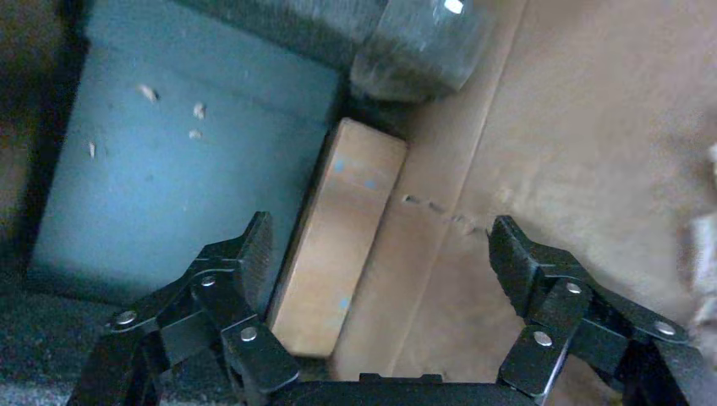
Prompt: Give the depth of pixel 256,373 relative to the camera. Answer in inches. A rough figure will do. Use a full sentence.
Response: The range from the camera to pixel 256,373 is 3 inches.

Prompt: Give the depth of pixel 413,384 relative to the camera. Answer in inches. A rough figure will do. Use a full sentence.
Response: The range from the camera to pixel 413,384 is 3 inches.

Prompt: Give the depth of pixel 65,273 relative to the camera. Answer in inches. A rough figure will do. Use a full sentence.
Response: The range from the camera to pixel 65,273 is 10 inches.

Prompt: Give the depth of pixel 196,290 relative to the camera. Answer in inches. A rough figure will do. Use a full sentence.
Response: The range from the camera to pixel 196,290 is 4 inches.

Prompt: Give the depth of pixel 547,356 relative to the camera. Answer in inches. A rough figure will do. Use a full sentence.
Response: The range from the camera to pixel 547,356 is 3 inches.

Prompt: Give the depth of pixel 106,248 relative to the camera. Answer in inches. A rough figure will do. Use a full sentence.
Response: The range from the camera to pixel 106,248 is 10 inches.

